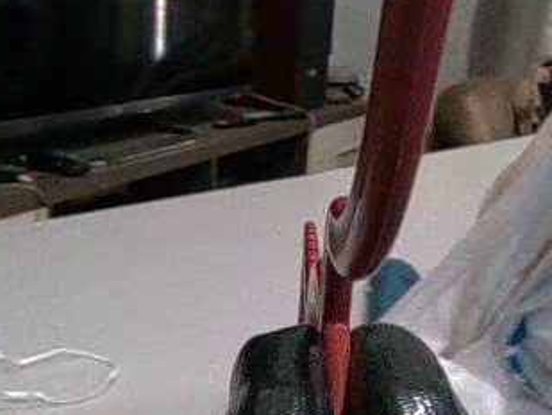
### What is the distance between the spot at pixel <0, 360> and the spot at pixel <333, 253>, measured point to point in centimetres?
Approximately 37.9cm.

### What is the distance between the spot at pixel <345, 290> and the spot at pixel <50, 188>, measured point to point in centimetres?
Approximately 108.3cm.

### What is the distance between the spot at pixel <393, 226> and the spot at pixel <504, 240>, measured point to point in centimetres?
Approximately 27.5cm.

